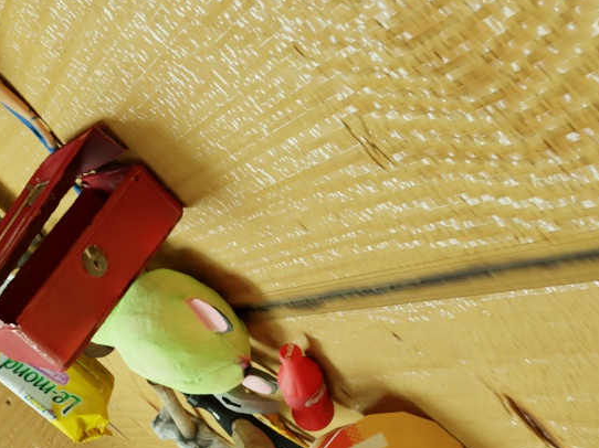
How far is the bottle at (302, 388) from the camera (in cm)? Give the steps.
Edge pixels: (288, 343), (318, 431)
Real size ≈ 7.6 cm
Size in pixels = √((318 - 288)² + (431 - 343)²) = 93 px
Focal length ≈ 1010 px
Depth = focal length × real size / size in pixels = 1010 × 7.6 / 93 = 82.5 cm
